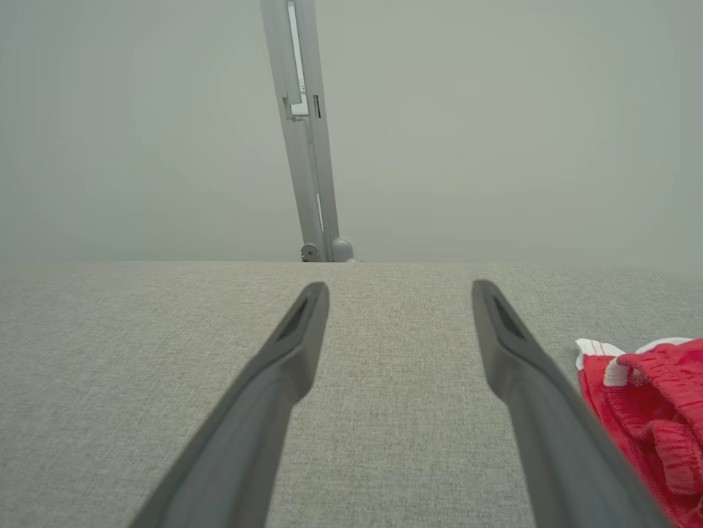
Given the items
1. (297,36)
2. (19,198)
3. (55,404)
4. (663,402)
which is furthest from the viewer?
(19,198)

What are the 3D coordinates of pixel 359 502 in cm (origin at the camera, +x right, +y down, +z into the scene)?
(0.4, 11.9, 17.8)

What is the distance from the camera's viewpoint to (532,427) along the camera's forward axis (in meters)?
0.066

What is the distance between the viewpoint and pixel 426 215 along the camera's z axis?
2.073 feet

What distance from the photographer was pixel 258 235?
2.308 feet

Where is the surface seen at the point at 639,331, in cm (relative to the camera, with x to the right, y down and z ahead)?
(23.2, 5.4, 26.7)

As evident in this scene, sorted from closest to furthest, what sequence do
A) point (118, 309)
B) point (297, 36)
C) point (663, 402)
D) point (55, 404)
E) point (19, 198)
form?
point (663, 402) < point (55, 404) < point (118, 309) < point (297, 36) < point (19, 198)

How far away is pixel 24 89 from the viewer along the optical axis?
2.053 ft

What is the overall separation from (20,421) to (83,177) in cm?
59.2

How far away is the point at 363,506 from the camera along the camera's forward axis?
6.94 inches

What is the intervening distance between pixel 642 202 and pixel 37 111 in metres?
1.015

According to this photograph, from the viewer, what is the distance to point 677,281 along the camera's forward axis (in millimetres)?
326

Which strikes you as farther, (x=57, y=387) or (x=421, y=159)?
(x=421, y=159)

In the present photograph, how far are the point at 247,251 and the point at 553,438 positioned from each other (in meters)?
0.708

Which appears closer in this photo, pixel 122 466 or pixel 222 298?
pixel 122 466

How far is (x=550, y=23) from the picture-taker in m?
0.440

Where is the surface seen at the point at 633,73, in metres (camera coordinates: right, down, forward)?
(0.378, -0.256, 0.439)

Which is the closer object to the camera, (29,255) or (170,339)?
(170,339)

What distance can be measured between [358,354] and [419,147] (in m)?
0.414

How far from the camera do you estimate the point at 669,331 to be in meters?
0.264

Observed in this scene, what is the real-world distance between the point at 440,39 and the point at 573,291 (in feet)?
1.275

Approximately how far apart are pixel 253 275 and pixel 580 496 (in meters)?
0.352

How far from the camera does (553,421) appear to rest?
0.064m
